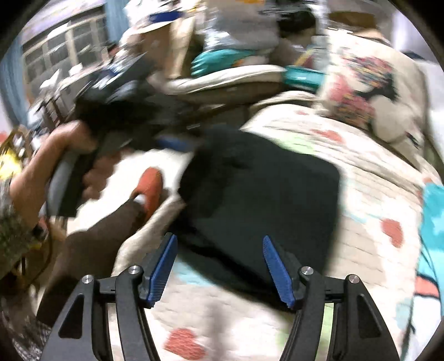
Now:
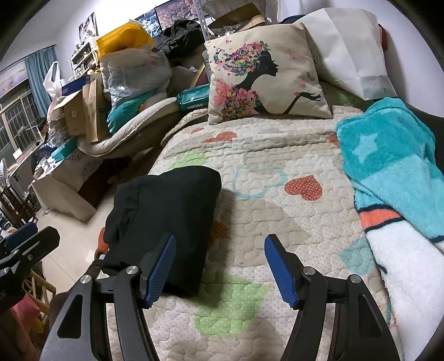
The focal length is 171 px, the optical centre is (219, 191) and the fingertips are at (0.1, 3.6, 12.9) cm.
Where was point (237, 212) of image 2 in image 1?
[342, 229]
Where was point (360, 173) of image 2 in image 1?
[431, 243]
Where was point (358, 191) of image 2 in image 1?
[423, 257]
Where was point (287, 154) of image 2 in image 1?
[386, 189]
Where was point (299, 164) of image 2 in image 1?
[393, 205]
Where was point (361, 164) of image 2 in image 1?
[435, 236]
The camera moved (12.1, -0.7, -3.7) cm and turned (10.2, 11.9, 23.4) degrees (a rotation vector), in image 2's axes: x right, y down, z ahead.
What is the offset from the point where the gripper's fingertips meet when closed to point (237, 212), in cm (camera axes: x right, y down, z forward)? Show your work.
In image 1: (342, 229)
Lens distortion: too large to triangulate
Depth ~ 25.6 cm
Right of the camera = (x - centre x) * depth / focal length = (237 - 219) * 25.6 / 171 = 2.7 cm
Down from the camera = (y - centre y) * depth / focal length = (212 - 191) * 25.6 / 171 = 3.1 cm
Offset = (right, down, depth) - fingertips = (2.7, 3.1, 25.6) - (0.1, 3.6, 12.9) = (2.6, -0.5, 12.7) cm
Is that point where the fingertips would close? no
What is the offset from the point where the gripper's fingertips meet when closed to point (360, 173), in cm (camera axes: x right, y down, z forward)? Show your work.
In image 1: (431, 243)
Lens distortion: too large to triangulate
Depth ~ 19.6 cm
Right of the camera ~ 21.8 cm
Down from the camera ~ -2.7 cm
Offset = (right, down, depth) - fingertips = (21.8, -2.7, 19.6) - (0.1, 3.6, 12.9) = (21.7, -6.3, 6.7) cm
Is that point where the fingertips would close? no
